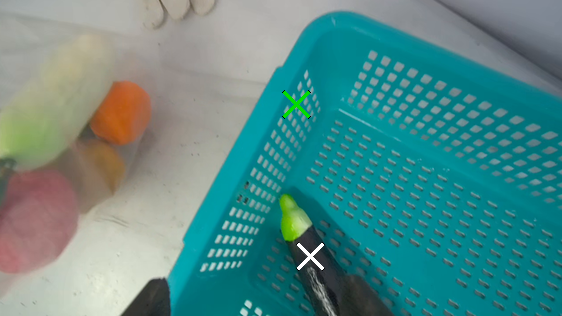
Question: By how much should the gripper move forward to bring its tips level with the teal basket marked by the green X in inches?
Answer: 6.5 inches

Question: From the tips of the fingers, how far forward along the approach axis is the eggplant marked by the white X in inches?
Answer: 4.7 inches

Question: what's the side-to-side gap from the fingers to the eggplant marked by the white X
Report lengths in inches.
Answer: 2.1 inches right

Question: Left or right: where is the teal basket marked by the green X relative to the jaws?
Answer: Right

